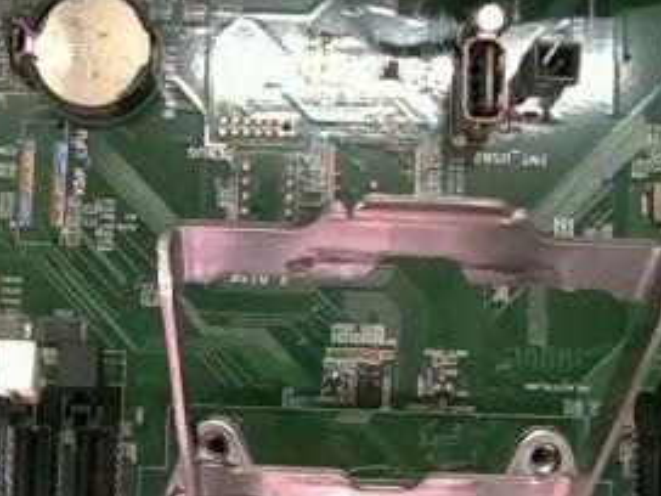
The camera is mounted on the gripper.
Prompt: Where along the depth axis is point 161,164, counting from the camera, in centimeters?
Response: 16.7 cm

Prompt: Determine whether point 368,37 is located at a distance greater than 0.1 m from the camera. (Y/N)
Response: Y

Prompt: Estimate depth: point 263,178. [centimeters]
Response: 16.7 cm

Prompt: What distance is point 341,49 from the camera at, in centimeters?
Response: 17.1 cm

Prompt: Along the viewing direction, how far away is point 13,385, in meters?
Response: 0.144 m

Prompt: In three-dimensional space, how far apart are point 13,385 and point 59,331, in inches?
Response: 0.8 in

